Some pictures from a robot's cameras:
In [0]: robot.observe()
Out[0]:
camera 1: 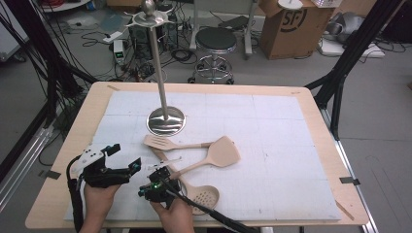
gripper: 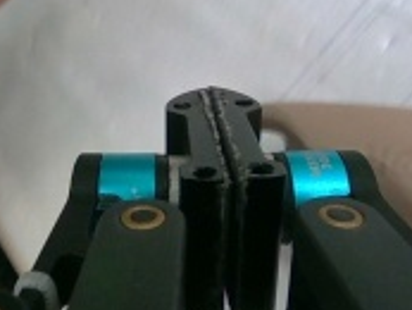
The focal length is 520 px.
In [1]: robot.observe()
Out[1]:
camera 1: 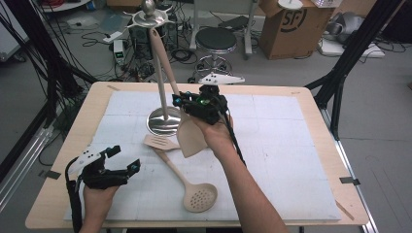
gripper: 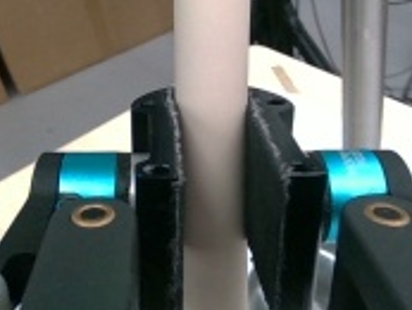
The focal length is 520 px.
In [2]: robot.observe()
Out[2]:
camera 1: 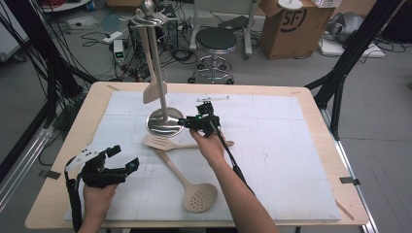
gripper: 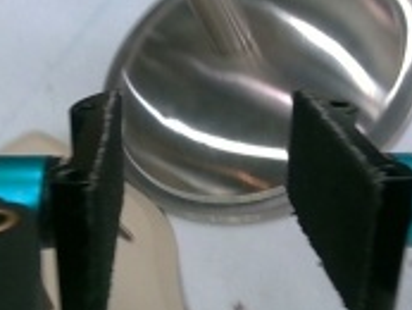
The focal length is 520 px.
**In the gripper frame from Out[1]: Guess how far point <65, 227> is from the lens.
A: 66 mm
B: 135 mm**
A

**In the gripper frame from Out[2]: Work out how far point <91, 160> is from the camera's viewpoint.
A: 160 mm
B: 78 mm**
B

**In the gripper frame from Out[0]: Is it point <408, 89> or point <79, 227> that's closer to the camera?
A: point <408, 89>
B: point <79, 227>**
B

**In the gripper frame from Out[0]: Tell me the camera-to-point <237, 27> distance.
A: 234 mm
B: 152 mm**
B

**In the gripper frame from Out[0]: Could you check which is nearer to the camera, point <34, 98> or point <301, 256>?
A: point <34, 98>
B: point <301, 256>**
B

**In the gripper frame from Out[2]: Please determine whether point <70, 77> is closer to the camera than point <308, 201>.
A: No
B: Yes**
A

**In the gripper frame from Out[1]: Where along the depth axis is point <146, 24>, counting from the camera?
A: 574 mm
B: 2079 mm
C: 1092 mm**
B

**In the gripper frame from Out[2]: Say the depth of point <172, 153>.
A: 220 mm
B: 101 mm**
A

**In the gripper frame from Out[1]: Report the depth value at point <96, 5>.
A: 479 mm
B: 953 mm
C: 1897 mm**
C

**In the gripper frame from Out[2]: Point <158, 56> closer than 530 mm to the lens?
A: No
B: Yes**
B

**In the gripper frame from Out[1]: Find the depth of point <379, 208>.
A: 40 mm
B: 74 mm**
B

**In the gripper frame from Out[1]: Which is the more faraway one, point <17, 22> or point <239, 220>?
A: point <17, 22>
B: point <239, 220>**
A

